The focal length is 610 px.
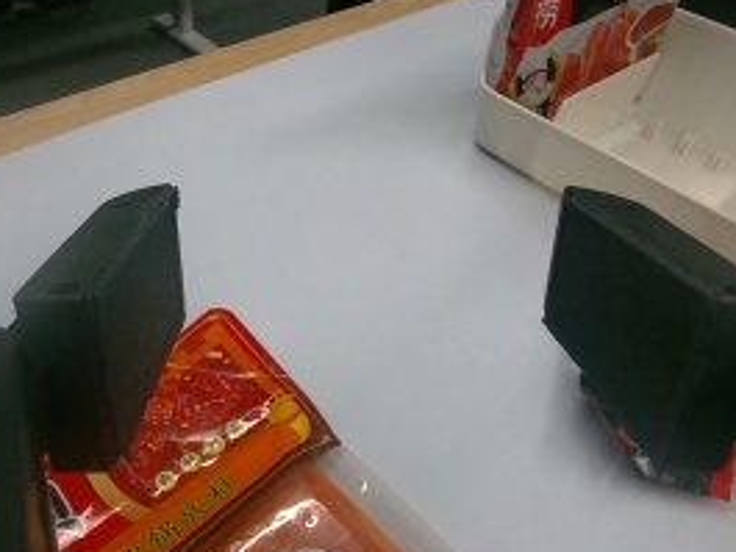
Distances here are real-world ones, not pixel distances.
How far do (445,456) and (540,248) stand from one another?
0.159m

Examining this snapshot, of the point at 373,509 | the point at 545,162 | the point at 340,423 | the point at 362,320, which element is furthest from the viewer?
the point at 545,162

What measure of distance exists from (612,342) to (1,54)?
2.078 m

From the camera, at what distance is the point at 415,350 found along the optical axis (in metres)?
0.308

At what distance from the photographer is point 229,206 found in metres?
0.366

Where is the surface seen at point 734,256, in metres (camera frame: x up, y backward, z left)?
(0.011, -0.334, -0.195)

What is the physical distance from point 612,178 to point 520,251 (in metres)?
0.068

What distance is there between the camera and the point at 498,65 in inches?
15.54

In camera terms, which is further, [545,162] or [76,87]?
[76,87]

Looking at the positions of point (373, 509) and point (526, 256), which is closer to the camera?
point (373, 509)

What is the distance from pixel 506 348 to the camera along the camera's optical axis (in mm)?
317

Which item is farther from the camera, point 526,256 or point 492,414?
point 526,256

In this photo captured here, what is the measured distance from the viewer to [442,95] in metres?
0.495

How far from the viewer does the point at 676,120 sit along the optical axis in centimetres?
45.3

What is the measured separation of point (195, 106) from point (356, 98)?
125 millimetres

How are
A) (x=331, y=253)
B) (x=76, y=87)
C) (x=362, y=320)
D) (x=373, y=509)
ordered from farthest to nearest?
1. (x=76, y=87)
2. (x=331, y=253)
3. (x=362, y=320)
4. (x=373, y=509)

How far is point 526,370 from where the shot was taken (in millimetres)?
308

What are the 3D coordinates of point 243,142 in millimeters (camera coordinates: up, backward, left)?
(93, -414, 88)

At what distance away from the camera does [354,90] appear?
0.483 m

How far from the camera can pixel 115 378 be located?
0.252 ft

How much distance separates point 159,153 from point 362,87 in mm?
179

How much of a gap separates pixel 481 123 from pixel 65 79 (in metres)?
1.613

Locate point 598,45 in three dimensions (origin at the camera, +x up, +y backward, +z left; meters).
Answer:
(0.154, -0.406, -0.153)
